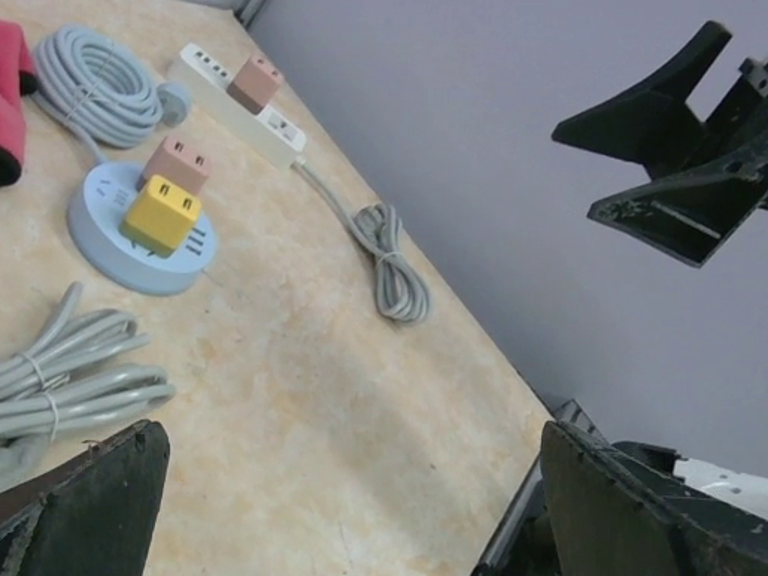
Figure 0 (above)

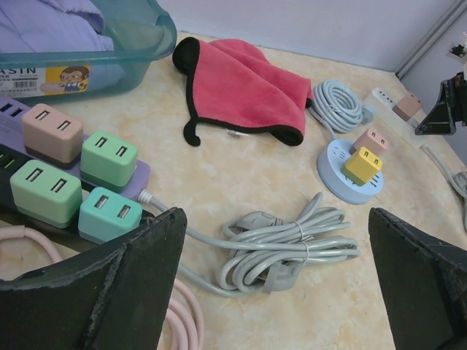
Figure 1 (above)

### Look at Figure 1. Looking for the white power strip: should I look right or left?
Right

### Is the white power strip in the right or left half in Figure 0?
Left

